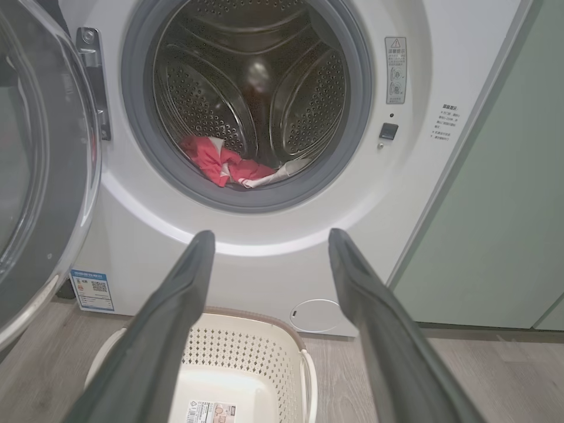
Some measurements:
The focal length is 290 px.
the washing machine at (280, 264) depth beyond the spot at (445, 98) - 15 cm
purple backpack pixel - not in the image
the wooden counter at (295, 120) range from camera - wooden counter not visible
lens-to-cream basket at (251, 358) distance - 56 cm
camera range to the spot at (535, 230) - 54 cm
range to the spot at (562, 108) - 42 cm
